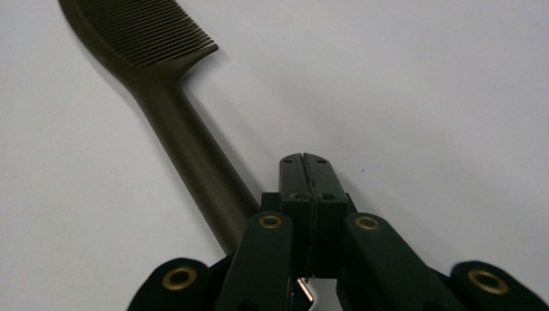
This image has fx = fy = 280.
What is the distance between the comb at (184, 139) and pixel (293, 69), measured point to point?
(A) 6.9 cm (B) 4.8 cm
A
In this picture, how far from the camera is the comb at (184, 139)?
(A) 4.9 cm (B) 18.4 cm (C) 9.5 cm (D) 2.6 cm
C
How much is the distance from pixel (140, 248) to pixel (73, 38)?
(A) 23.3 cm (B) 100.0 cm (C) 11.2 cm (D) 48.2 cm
C
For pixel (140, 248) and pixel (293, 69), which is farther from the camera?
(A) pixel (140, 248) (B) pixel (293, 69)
B
